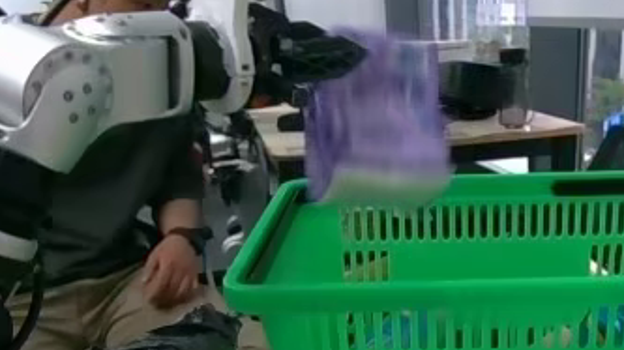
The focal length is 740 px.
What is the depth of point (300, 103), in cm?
52.9
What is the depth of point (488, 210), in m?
0.712
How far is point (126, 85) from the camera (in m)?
0.387
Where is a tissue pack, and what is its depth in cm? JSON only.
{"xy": [375, 116], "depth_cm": 55.8}
